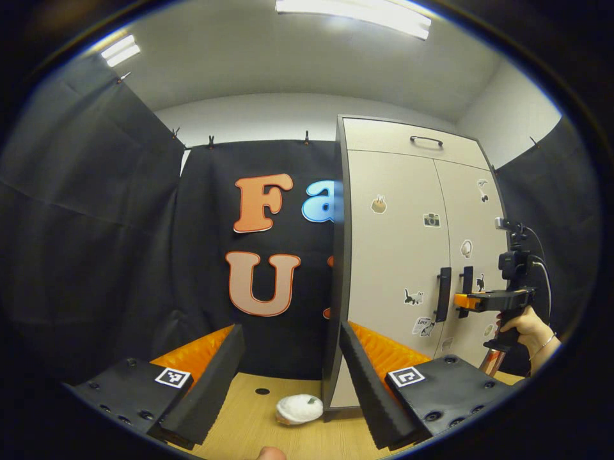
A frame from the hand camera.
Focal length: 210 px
Q: Need depth of the shoe cabinet near 412,255 from the camera. Roughly is fine.
A: around 43 centimeters
Q: Quick check: how far is the shoe cabinet near 412,255 from point 210,321? Roughly is fine.
A: around 87 centimeters
Q: Identify whichever of point 247,164 and point 388,316 lies farther from the camera.
A: point 247,164
Q: From the camera's point of view, which is nearer: point 210,321 or point 398,302?
A: point 398,302
Q: distance camera point 263,385
Roughly is fine.
A: around 65 centimeters
